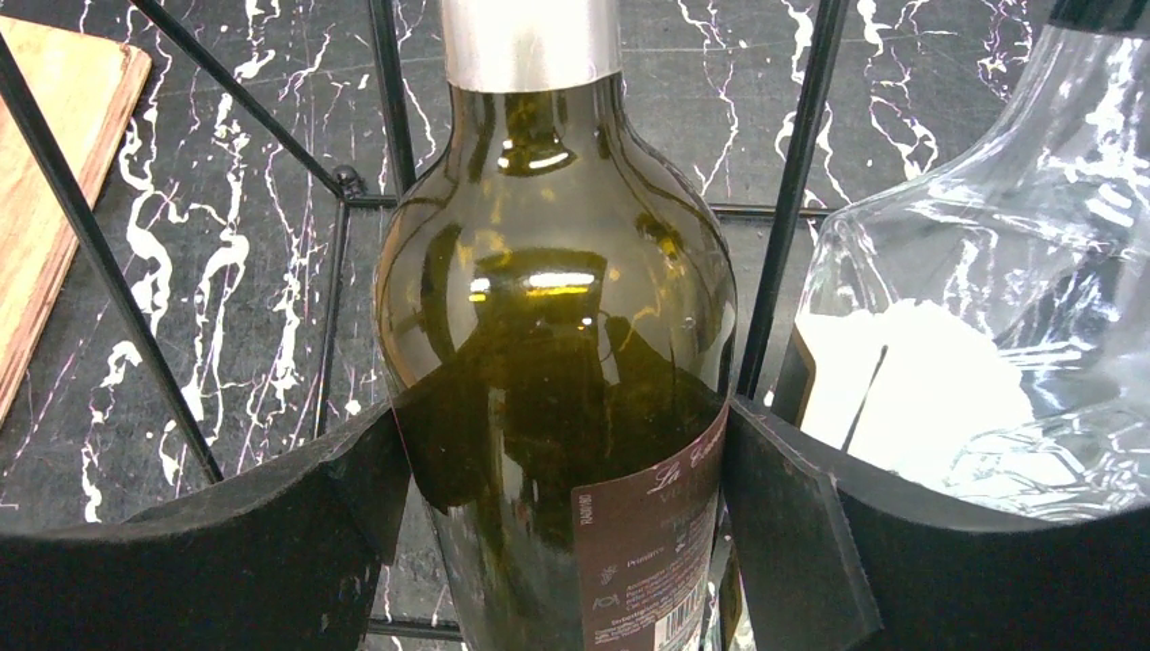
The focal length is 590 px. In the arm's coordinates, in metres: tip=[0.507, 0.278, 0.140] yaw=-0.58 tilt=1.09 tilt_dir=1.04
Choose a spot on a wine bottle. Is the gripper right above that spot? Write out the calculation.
Wine bottle: pixel (556, 312)
Going straight down, the gripper lands at: (568, 406)
Gap right in the picture ≈ 0.003 m
Gap up in the picture ≈ 0.009 m
Picture right, in the arm's axes = (cos(yaw), sin(yaw)) = (cos(-0.58), sin(-0.58)) = (0.836, -0.548)
Picture up, in the arm's axes = (-sin(yaw), cos(yaw)) = (0.548, 0.836)
Move = gap right × picture right + gap up × picture up = 0.003 × (0.836, -0.548) + 0.009 × (0.548, 0.836) = (0.007, 0.006) m
New position = tip + move = (0.507, 0.278) + (0.007, 0.006) = (0.514, 0.284) m
Length of the move = √(0.007² + 0.006²) = 0.009 m
Lined up (within 0.02 m)? 0.009 < 0.02, so yes
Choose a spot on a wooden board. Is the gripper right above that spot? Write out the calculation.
Wooden board: pixel (86, 73)
Going straight down, the gripper lands at: (568, 406)
Gap right in the picture ≈ -0.254 m
Gap up in the picture ≈ 0.180 m
Picture right, in the arm's axes = (cos(yaw), sin(yaw)) = (cos(-0.58), sin(-0.58)) = (0.836, -0.548)
Picture up, in the arm's axes = (-sin(yaw), cos(yaw)) = (0.548, 0.836)
Move = gap right × picture right + gap up × picture up = -0.254 × (0.836, -0.548) + 0.180 × (0.548, 0.836) = (-0.114, 0.290) m
New position = tip + move = (0.507, 0.278) + (-0.114, 0.290) = (0.393, 0.568) m
Length of the move = √((-0.114)² + 0.290²) = 0.312 m
Lined up (within 0.02 m)? 0.312 ≥ 0.02, so no
